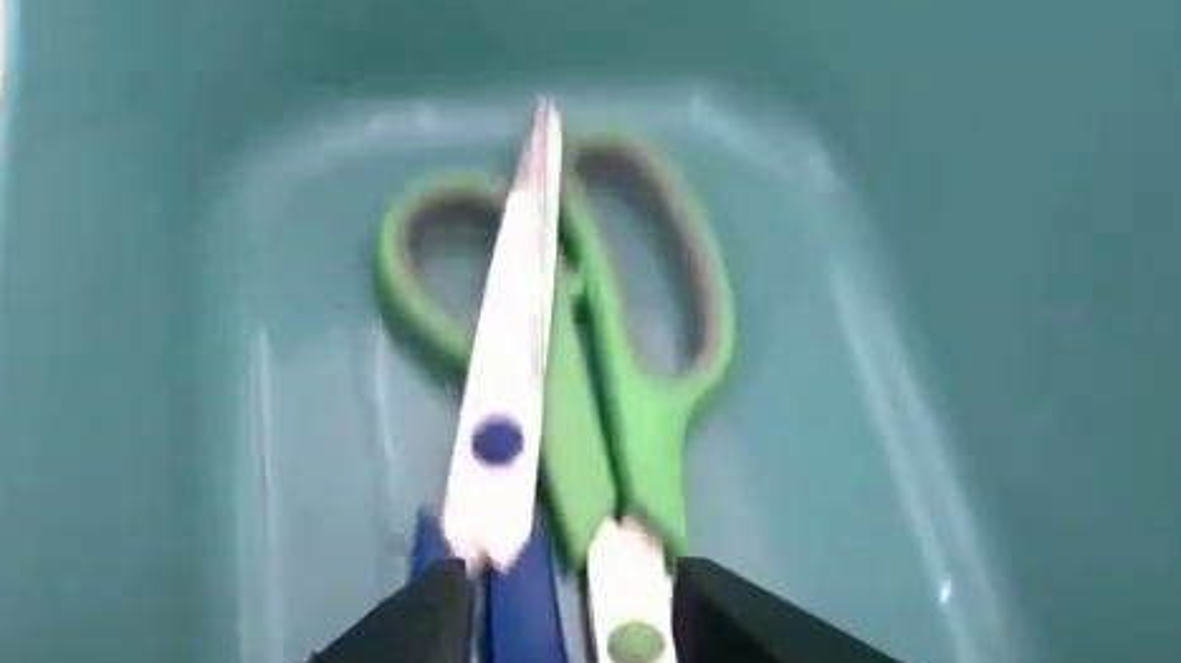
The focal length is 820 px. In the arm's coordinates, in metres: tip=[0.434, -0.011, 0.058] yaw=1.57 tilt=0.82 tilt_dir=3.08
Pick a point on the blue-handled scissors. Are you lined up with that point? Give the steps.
Blue-handled scissors: at (524, 661)
Where the gripper would land if it went straight down: (539, 642)
Gap right in the image ≈ -0.002 m
Gap up in the image ≈ -0.003 m
Image right, in the arm's axes = (cos(yaw), sin(yaw)) = (cos(1.57), sin(1.57)) = (0.001, 1.000)
Image up, in the arm's axes = (-sin(yaw), cos(yaw)) = (-1.000, 0.001)
Move = gap right × image right + gap up × image up = -0.002 × (0.001, 1.000) + (-0.003) × (-1.000, 0.001) = (0.003, -0.002) m
New position = tip + move = (0.434, -0.011) + (0.003, -0.002) = (0.437, -0.013) m
Distance to move = √(0.003² + (-0.002)²) = 0.004 m
Lined up (within 0.02 m)? 0.004 < 0.02, so yes
